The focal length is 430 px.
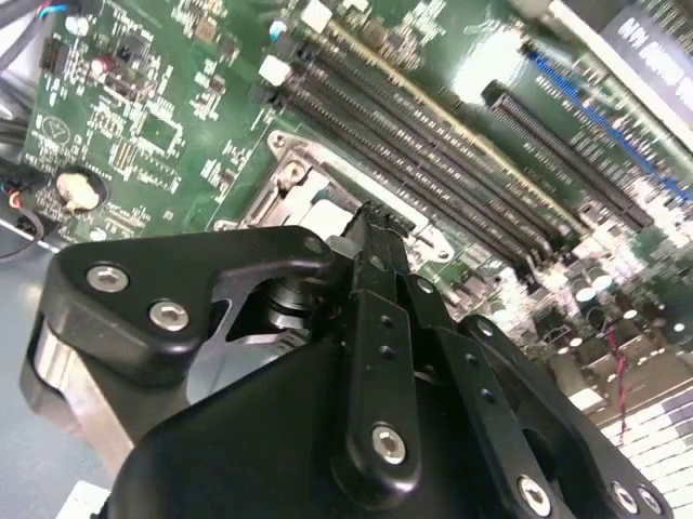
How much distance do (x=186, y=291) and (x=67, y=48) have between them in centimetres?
15.5

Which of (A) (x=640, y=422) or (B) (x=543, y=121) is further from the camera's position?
(A) (x=640, y=422)

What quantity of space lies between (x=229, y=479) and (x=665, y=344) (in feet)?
0.770

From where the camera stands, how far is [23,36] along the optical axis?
13.9 centimetres

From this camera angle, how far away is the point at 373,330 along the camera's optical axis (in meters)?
0.086

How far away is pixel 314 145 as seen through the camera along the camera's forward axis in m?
0.183

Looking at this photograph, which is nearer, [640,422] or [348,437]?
[348,437]

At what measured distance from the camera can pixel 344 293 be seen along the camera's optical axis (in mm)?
109

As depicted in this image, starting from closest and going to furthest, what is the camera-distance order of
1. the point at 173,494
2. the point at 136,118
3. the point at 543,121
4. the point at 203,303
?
the point at 173,494 < the point at 203,303 < the point at 543,121 < the point at 136,118

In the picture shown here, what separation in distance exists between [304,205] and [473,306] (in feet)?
0.342

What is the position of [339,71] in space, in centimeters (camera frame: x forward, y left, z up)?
(16.3, 0.2, 7.1)

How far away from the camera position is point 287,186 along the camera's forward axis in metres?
0.193

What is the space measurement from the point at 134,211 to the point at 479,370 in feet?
0.617

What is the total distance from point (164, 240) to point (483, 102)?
0.444 ft

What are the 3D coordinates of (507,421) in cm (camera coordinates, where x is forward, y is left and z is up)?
(7.8, -3.0, -3.0)

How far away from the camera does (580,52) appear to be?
95mm

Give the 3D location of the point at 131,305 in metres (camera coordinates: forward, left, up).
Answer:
(0.068, 0.034, -0.008)

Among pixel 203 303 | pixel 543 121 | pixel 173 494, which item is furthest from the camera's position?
pixel 543 121

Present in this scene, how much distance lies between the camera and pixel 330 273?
114 millimetres

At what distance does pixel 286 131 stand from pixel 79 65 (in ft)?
0.291

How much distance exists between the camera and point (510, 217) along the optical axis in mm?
194

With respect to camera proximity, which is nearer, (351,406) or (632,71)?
(351,406)

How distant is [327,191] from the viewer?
7.54 inches
